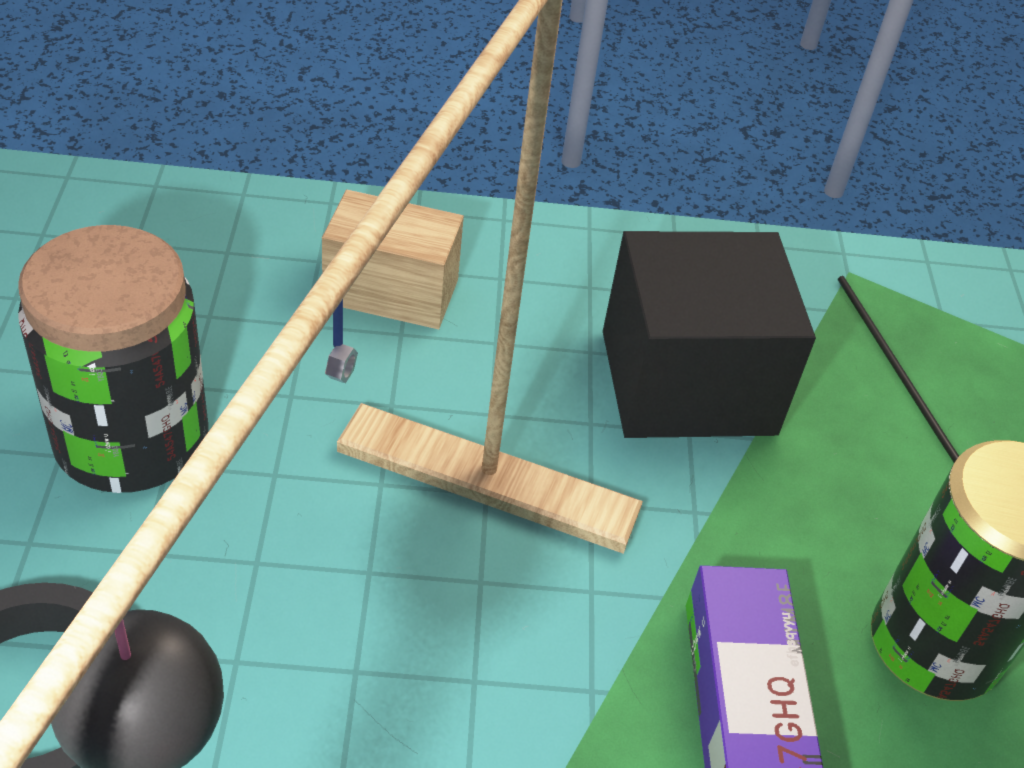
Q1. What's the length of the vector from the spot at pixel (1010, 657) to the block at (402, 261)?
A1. Roughly 14.6 inches

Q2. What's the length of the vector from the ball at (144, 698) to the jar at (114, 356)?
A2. Roughly 12.7 inches

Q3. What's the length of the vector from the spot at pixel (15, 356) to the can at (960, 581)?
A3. Roughly 19.7 inches

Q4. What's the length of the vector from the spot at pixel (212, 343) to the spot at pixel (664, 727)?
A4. Roughly 13.0 inches

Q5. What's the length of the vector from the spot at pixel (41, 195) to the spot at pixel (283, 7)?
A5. Roughly 52.6 inches

